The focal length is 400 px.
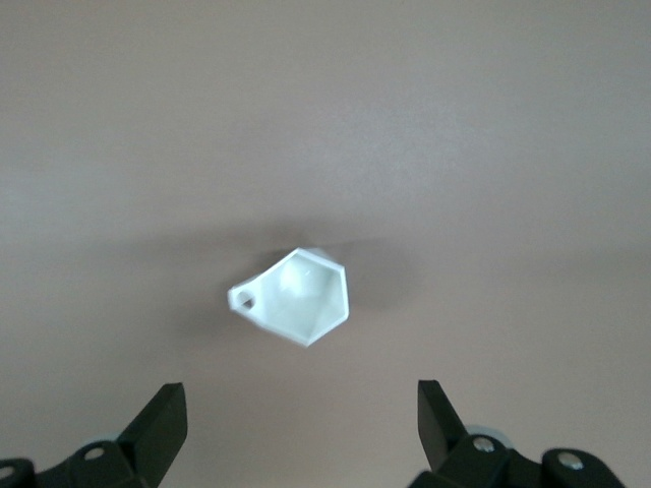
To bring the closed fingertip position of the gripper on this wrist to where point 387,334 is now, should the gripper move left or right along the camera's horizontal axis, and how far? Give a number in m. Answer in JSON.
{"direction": "right", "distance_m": 0.078}

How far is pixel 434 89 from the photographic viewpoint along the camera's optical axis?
0.420m

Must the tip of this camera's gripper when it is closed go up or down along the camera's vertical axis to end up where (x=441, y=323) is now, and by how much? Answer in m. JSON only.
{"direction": "down", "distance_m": 0.030}

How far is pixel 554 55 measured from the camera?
1.361ft

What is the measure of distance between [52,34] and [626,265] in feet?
2.222

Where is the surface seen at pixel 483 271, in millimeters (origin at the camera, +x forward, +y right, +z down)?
(443, 175, 30)

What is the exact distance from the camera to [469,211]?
1.427ft

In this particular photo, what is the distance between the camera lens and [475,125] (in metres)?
0.424

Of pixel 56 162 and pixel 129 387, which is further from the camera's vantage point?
pixel 129 387

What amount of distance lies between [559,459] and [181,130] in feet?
1.416

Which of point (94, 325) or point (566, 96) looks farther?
point (94, 325)

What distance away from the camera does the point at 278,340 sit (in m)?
0.452

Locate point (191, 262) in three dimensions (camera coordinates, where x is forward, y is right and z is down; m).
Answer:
(0.442, -0.153, 0.019)

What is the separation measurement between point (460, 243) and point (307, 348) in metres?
0.210

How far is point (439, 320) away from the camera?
1.472ft

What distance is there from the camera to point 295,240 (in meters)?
0.440

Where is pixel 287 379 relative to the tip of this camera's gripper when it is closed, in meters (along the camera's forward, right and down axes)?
(0.294, -0.037, 0.097)

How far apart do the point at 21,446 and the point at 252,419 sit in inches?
11.04

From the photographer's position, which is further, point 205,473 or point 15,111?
point 205,473

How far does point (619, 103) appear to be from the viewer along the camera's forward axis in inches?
16.55

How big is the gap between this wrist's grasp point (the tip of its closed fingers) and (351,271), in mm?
284

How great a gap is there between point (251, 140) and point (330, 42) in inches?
5.24

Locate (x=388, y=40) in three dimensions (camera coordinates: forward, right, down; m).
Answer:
(0.414, 0.063, -0.217)

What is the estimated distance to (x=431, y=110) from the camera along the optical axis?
422 millimetres

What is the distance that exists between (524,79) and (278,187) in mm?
289
